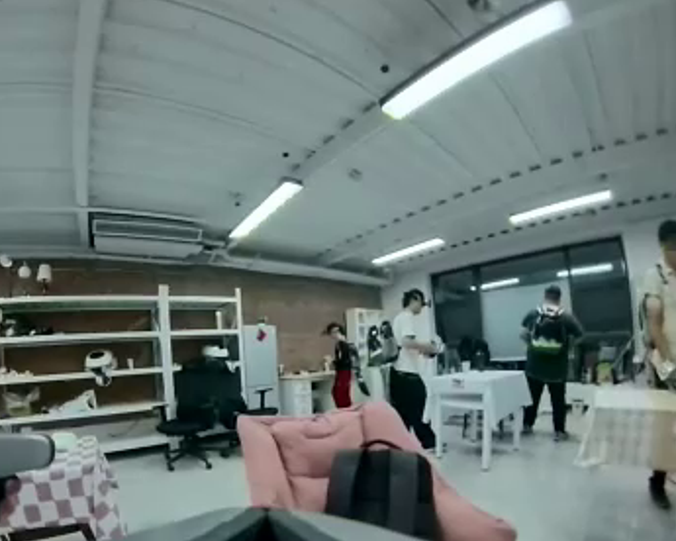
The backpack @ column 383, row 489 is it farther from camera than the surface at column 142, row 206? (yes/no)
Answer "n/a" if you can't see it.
No.
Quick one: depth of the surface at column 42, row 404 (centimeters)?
204cm.
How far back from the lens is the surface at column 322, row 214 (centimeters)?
412cm.
